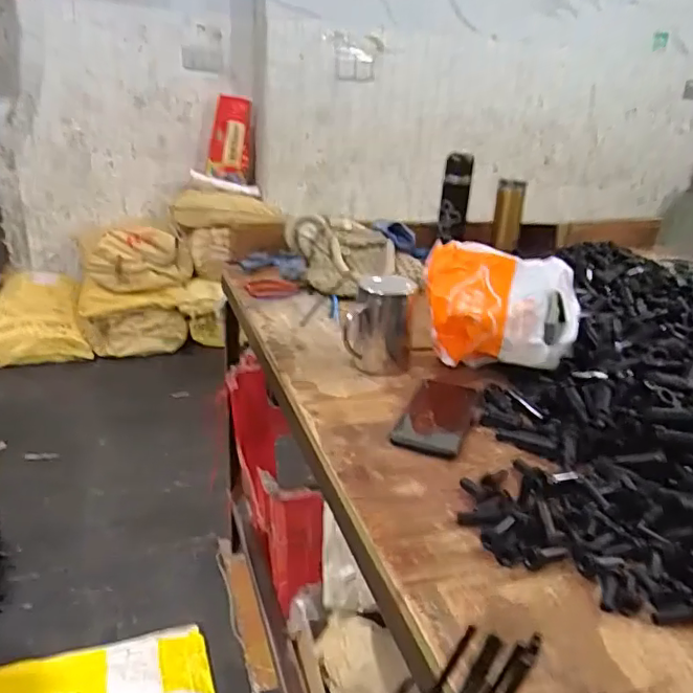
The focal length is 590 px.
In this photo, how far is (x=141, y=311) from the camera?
2.259 metres

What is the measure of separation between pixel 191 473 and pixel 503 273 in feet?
4.227

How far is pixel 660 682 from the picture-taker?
39.7 centimetres

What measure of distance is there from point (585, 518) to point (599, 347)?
33.7cm

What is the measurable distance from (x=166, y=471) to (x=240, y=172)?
1.415 m

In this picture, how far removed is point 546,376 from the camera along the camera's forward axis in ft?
2.489

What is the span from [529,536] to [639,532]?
0.303 ft

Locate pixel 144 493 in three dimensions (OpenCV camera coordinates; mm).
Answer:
(-549, 400, 1581)

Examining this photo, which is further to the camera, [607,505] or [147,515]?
[147,515]

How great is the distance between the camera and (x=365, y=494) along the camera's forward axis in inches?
21.79

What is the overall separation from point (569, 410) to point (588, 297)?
0.378 meters

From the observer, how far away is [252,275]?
3.669 feet

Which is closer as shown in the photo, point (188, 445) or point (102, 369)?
point (188, 445)

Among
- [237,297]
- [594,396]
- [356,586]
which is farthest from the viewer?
[237,297]

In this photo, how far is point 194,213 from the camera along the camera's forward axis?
2.205m

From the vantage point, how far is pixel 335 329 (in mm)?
926

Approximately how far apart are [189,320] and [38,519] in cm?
101.4

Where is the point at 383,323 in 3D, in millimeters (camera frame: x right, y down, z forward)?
(51, -31, 815)

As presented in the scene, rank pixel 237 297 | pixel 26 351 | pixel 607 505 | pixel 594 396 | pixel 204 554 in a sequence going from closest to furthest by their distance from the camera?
pixel 607 505 < pixel 594 396 < pixel 237 297 < pixel 204 554 < pixel 26 351

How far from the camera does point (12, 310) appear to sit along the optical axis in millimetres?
2215

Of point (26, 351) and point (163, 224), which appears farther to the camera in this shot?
point (163, 224)

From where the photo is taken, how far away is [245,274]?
1127 millimetres

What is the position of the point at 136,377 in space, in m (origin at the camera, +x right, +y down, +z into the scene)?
(-0.777, 0.114, 2.145)
